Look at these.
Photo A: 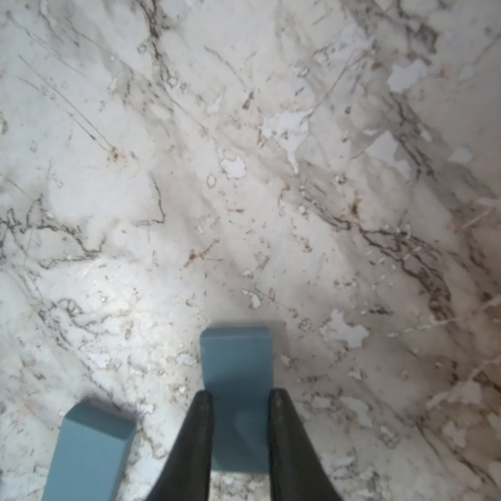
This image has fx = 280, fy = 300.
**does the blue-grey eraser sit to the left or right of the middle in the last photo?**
left

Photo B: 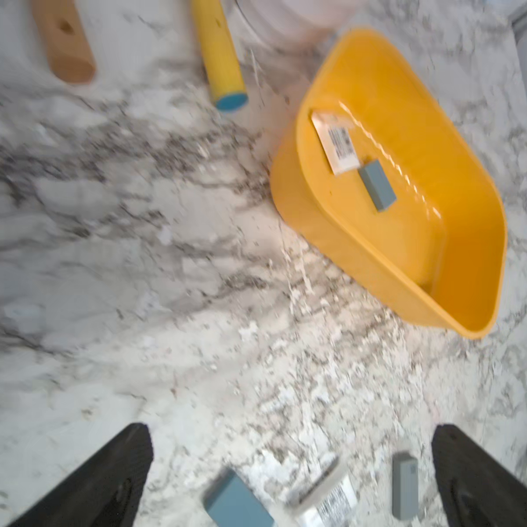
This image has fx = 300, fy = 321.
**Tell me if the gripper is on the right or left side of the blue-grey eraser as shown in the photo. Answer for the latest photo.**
left

